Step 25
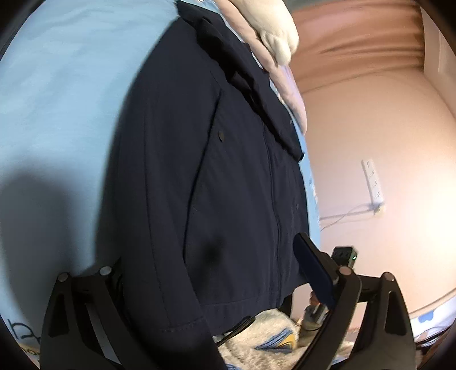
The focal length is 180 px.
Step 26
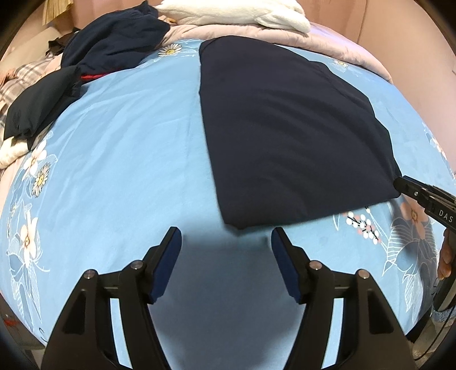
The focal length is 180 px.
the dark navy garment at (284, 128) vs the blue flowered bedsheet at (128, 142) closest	the dark navy garment
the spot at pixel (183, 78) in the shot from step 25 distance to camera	17 cm
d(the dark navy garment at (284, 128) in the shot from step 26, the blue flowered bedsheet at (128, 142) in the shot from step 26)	18 cm
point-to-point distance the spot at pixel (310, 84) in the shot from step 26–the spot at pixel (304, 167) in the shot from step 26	13 cm
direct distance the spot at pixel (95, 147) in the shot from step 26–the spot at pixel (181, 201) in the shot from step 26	16 cm
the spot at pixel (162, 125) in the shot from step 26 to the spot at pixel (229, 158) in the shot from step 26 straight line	11 cm
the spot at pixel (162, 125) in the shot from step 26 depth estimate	20 cm
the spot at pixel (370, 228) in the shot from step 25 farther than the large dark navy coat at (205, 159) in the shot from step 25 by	77 cm
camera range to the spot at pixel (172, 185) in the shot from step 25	13 cm
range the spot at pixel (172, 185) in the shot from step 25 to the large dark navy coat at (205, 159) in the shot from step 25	5 cm
